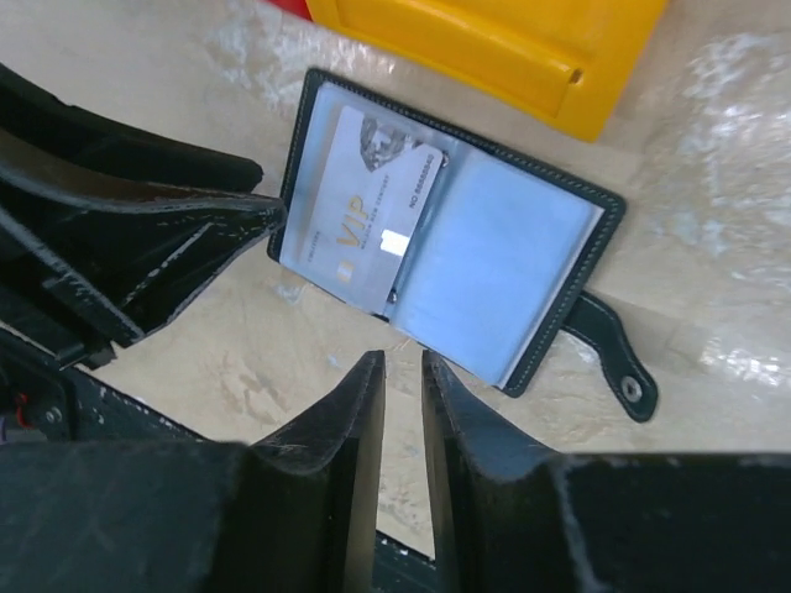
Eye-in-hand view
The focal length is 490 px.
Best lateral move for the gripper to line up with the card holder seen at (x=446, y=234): right.
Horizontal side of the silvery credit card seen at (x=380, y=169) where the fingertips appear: right
